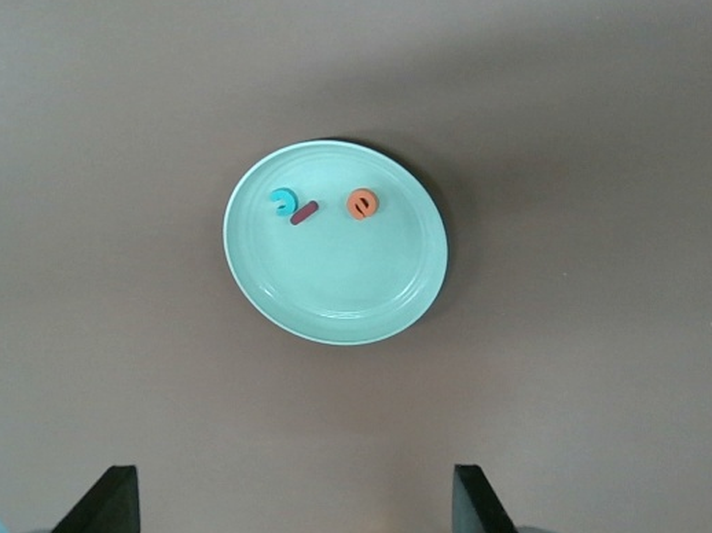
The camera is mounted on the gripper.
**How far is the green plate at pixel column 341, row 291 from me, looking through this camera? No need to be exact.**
51 centimeters

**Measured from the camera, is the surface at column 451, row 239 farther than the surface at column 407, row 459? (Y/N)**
N

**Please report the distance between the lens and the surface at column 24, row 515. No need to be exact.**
80 centimeters

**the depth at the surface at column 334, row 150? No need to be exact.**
43 centimeters

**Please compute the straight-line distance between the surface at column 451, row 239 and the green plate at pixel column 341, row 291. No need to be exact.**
11 centimeters

